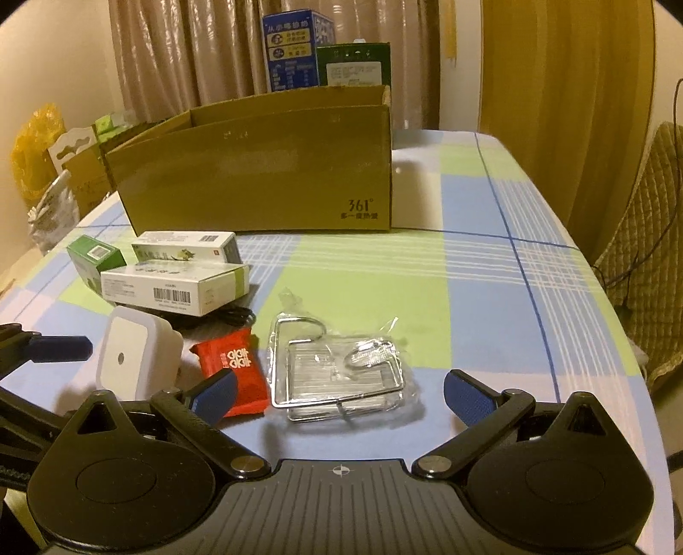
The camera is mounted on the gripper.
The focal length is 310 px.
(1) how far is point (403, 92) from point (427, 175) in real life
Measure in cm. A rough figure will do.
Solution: 109
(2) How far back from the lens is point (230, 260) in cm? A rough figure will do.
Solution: 27
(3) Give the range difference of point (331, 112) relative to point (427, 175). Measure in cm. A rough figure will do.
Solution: -18
